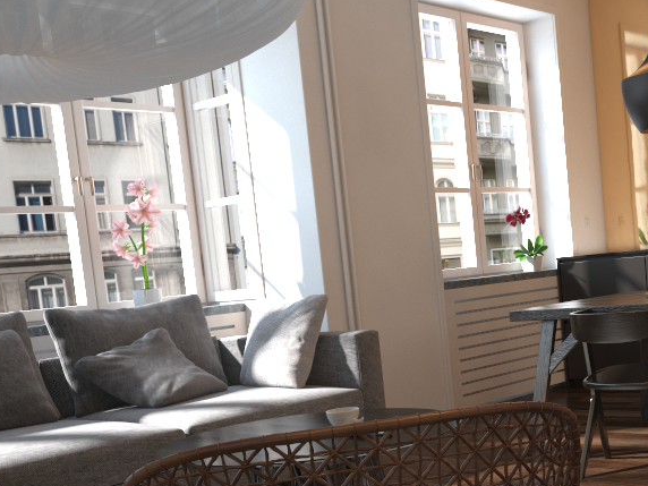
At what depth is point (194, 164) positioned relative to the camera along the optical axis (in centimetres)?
578

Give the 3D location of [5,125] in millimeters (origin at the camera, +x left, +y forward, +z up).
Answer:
(15706, 52765, 5667)

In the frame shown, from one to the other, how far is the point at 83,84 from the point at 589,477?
2.44 meters

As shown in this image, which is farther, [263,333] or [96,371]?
[263,333]

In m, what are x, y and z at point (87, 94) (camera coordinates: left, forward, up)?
(0.62, 2.83, 0.39)

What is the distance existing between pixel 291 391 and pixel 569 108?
11.5 feet

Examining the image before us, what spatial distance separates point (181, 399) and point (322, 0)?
2.22 metres

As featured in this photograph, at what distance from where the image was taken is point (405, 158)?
18.5 feet

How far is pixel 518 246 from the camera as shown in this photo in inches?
2086

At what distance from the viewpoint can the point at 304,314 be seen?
4.53 metres

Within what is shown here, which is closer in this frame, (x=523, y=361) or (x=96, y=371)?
(x=96, y=371)

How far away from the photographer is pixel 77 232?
526 cm

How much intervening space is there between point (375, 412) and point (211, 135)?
29760mm

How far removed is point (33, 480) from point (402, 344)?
2591 mm

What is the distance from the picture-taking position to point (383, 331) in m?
5.38

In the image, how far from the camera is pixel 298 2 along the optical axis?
252cm

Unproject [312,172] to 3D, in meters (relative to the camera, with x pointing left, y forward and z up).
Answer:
(0.05, 5.12, 0.34)

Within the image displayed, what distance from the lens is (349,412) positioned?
105 inches

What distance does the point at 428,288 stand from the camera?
567cm

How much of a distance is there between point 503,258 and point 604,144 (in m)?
45.9

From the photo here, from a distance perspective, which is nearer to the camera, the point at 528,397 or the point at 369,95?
the point at 369,95

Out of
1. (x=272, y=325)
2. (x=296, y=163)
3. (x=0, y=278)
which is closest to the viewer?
(x=272, y=325)

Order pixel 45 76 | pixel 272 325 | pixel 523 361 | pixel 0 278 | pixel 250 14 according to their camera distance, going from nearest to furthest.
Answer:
pixel 250 14
pixel 45 76
pixel 272 325
pixel 523 361
pixel 0 278
